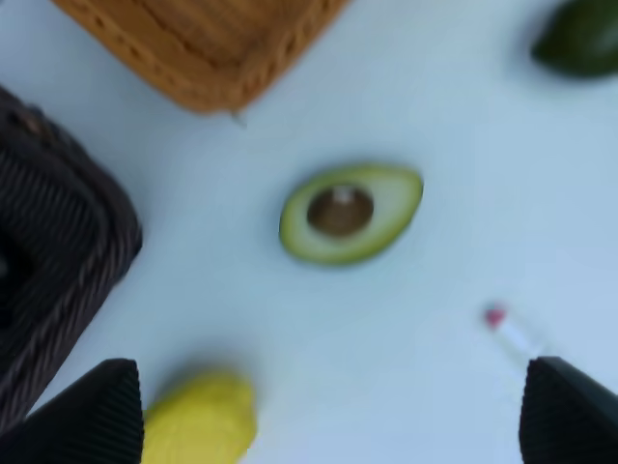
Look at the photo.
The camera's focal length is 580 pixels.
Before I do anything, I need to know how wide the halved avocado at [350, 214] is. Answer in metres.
0.080 metres

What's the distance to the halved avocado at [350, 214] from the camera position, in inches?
13.3 inches

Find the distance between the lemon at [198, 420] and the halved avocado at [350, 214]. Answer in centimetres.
14.6 centimetres

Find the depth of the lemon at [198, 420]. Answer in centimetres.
33.4 centimetres

